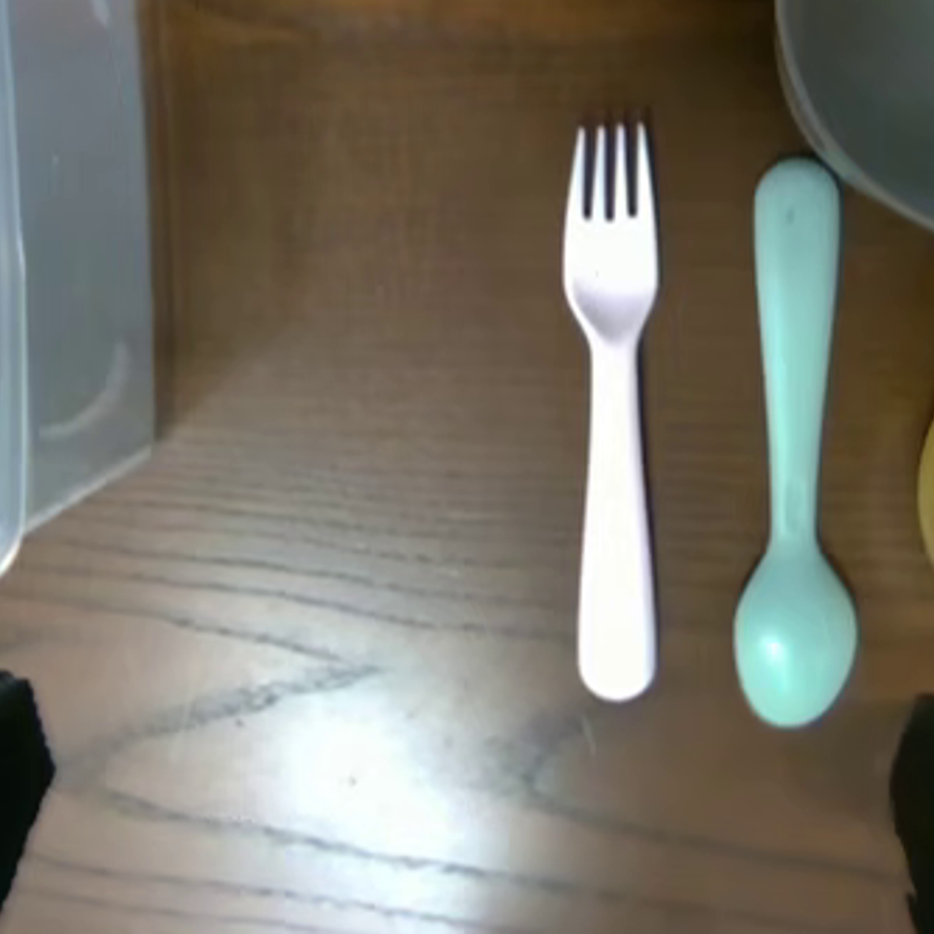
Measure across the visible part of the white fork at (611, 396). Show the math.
Actual size ≈ 16.2 cm
Endpoints: (611, 127), (611, 700)
Size in pixels = 700 - 127 = 573 px
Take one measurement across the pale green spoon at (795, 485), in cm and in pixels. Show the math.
Actual size ≈ 16.0 cm
Endpoints: (795, 160), (795, 725)
Size in pixels = 725 - 160 = 565 px
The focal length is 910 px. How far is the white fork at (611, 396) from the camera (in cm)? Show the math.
Depth = focal length × actual size / size in pixels = 910 × 16.2 / 573 = 25.7 cm
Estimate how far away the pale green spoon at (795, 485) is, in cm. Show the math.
Depth = focal length × actual size / size in pixels = 910 × 16.0 / 565 = 25.8 cm
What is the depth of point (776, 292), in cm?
24.7
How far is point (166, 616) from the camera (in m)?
0.279
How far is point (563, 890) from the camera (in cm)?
28.1
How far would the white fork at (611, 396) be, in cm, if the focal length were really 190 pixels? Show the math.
Depth = focal length × actual size / size in pixels = 190 × 16.2 / 573 = 5.4 cm
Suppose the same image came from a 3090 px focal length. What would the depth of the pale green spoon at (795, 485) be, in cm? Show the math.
Depth = focal length × actual size / size in pixels = 3090 × 16.0 / 565 = 87.5 cm
